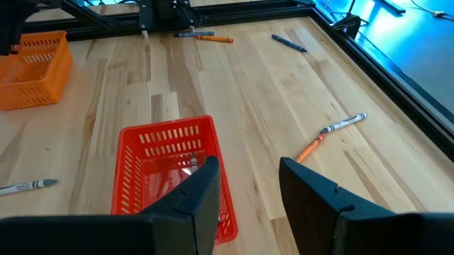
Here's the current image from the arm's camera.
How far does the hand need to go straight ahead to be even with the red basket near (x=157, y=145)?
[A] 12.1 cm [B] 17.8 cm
[B]
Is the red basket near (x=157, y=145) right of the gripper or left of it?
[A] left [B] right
[A]
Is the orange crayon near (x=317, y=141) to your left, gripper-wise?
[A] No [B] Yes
[A]
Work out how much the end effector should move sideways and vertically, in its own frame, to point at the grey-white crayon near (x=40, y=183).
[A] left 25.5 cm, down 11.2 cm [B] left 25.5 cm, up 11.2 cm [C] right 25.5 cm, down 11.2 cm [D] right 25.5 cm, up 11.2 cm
[A]
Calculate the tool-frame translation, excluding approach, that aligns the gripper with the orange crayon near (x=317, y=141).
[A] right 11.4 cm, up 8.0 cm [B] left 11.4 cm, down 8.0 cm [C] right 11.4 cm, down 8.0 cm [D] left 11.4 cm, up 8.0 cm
[C]
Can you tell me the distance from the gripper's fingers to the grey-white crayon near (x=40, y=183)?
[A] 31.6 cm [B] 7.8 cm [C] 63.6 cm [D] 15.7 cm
[A]
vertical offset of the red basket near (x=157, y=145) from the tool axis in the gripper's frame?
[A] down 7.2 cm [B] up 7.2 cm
[A]
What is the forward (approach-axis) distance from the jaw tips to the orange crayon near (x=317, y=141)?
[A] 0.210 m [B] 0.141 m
[A]
